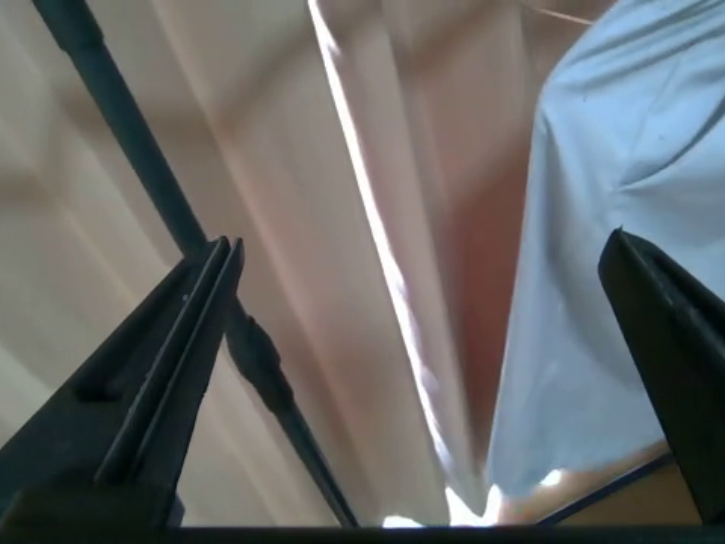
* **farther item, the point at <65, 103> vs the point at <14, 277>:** The point at <14, 277>.
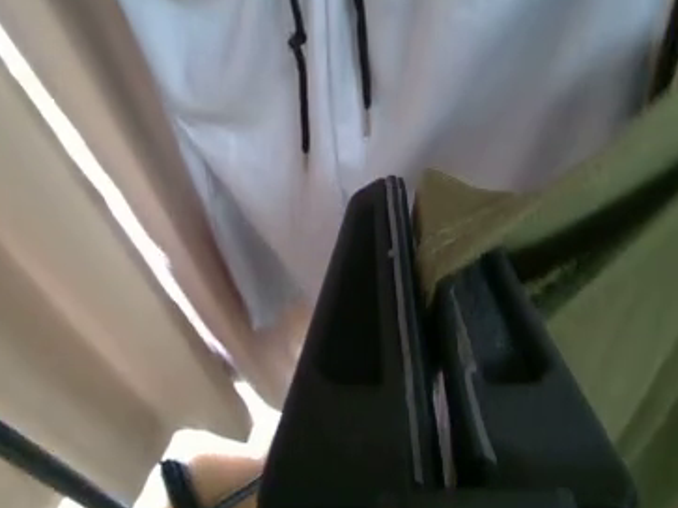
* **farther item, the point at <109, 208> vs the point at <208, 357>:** The point at <208, 357>.
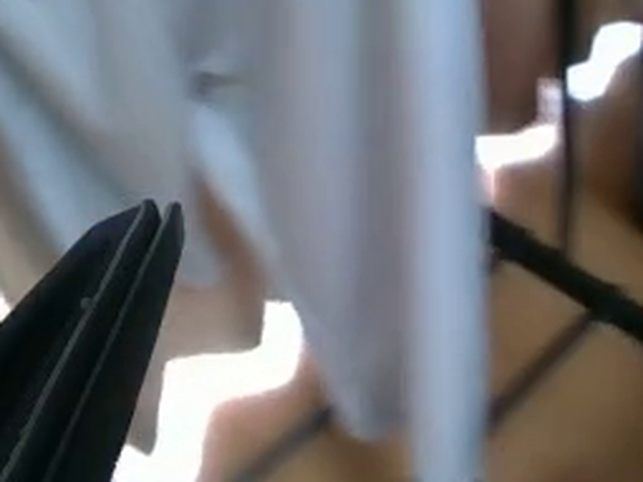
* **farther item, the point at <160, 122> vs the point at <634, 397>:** The point at <634, 397>.
